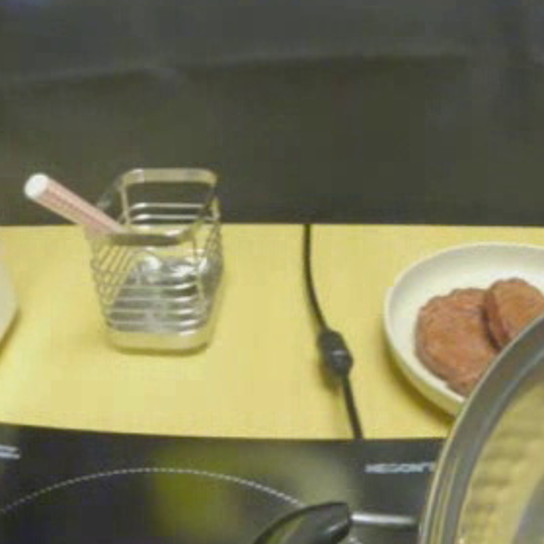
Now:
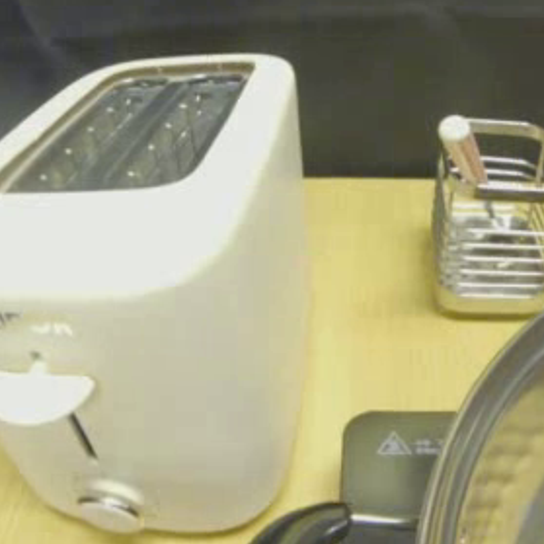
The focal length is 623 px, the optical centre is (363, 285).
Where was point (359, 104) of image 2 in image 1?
[98, 158]
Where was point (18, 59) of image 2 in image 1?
out of view
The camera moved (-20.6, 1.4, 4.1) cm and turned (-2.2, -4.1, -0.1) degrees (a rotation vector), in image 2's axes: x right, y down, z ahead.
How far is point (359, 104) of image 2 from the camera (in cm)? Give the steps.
Match in image 1: (98, 158)
Lens distortion: too large to triangulate
Depth ≈ 53.0 cm
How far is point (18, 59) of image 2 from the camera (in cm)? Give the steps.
Match in image 1: out of view, so can't triangulate
Depth ≈ 46.4 cm
